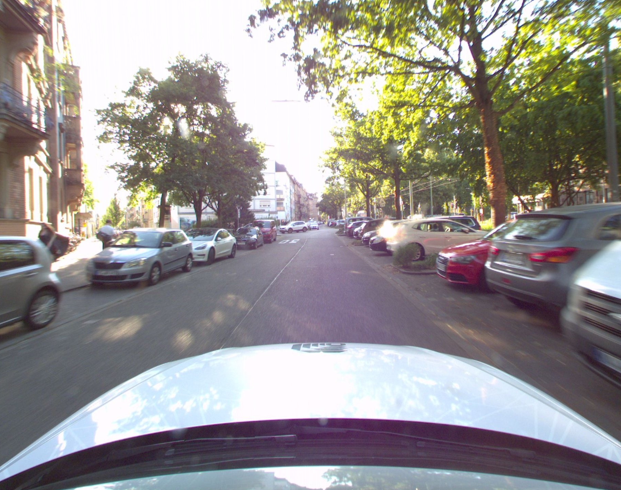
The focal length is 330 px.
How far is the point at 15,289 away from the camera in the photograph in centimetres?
481

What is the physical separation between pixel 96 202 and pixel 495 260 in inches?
2055

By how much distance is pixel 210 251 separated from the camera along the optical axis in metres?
13.3

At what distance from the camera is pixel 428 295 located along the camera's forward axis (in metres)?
6.36

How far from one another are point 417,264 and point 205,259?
7.91 metres

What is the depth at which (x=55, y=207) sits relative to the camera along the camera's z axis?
1912 cm

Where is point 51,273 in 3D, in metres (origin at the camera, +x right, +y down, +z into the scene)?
(-4.19, 0.43, 5.47)

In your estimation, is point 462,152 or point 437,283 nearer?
point 437,283

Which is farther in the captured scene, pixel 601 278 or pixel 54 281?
pixel 54 281

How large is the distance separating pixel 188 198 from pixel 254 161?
13.0 meters

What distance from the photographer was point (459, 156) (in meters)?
17.2

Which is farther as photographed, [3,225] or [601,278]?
[3,225]

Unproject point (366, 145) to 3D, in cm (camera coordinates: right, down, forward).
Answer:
(363, -640, 2108)

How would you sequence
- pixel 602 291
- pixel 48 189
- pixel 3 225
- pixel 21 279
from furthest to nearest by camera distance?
1. pixel 48 189
2. pixel 3 225
3. pixel 21 279
4. pixel 602 291

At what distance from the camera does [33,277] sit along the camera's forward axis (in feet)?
17.0

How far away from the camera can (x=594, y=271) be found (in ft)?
8.88

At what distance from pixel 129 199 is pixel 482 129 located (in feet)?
97.7

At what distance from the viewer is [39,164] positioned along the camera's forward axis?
15.4 metres

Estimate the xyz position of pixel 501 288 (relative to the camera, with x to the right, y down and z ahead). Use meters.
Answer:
(2.79, 0.61, 4.86)

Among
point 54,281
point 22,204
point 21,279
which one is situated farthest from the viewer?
point 22,204

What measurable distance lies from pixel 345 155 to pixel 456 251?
12.8 m

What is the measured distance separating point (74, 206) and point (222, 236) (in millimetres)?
24101

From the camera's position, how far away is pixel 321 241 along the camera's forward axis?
2640 centimetres
